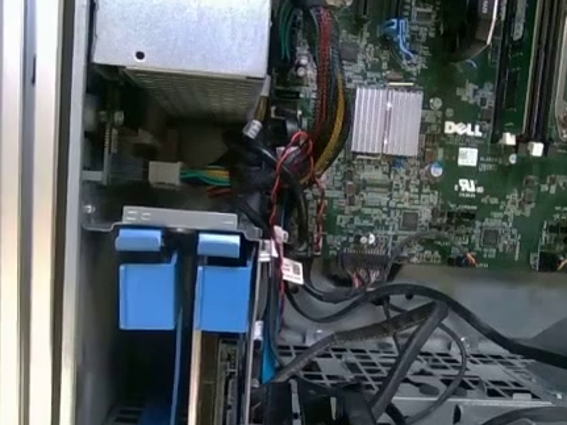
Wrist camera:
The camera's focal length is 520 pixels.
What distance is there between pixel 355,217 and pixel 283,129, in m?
0.076 m
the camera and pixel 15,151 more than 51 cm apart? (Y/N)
N
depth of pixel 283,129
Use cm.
32.6 cm
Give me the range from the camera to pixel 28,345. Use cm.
33.8 cm
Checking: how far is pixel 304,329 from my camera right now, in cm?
35.8 cm
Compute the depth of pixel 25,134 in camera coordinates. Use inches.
13.2 in
